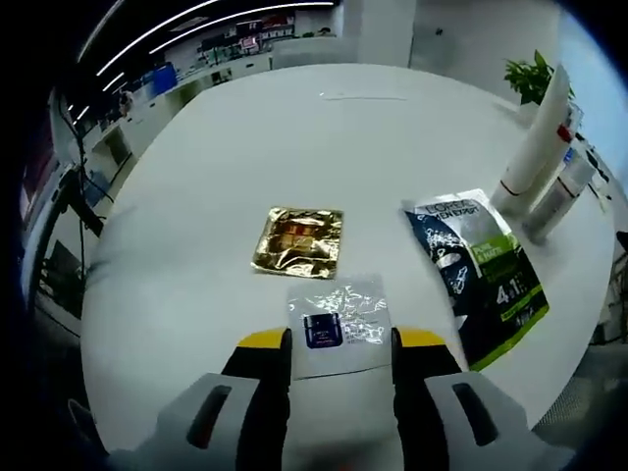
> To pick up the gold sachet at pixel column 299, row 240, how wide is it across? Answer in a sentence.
The gold sachet at pixel column 299, row 240 is approximately 0.07 m in width.
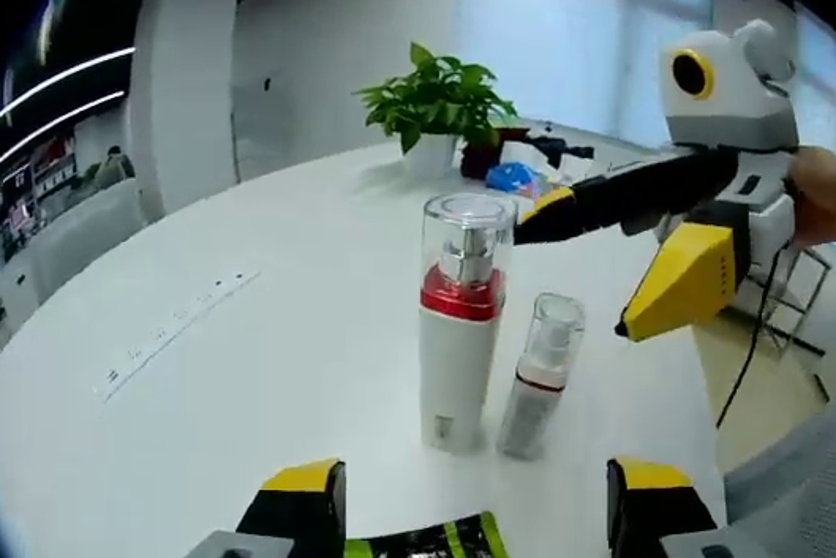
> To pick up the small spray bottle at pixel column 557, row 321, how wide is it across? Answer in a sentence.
The small spray bottle at pixel column 557, row 321 is approximately 0.03 m in width.
